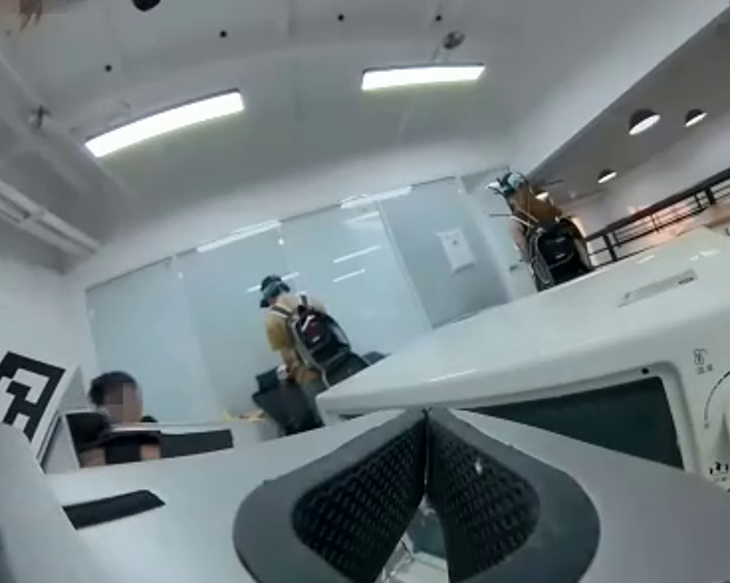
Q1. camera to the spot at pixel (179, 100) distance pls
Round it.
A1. 240 centimetres.

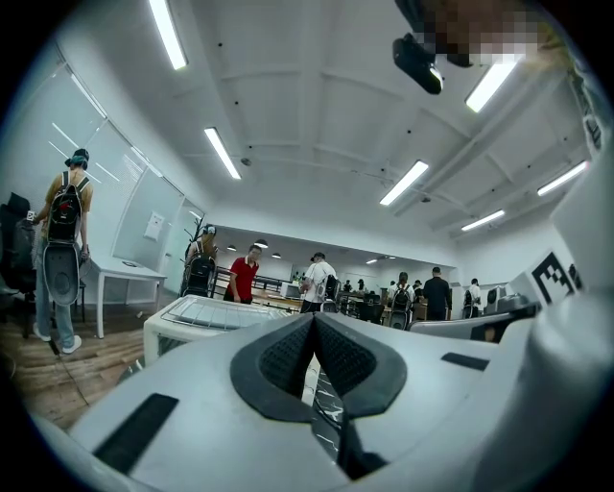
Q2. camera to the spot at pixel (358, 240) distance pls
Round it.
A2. 364 centimetres.

